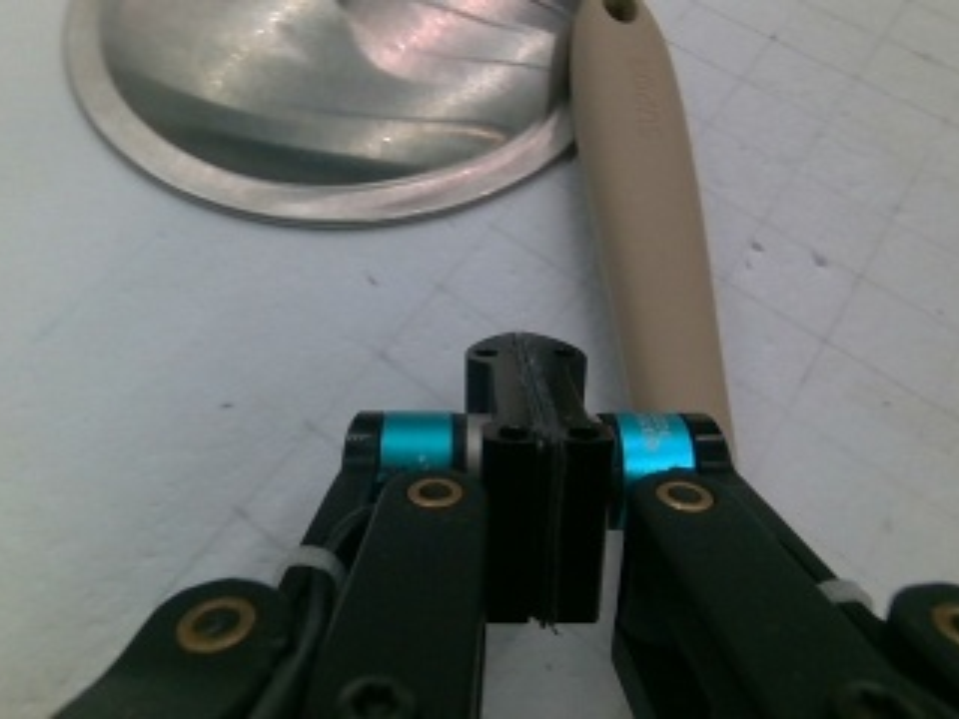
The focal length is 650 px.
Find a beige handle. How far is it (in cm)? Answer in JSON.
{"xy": [624, 94], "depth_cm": 14.4}
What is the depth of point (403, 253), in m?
0.141
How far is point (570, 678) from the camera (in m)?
0.104
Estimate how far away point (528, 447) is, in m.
0.070
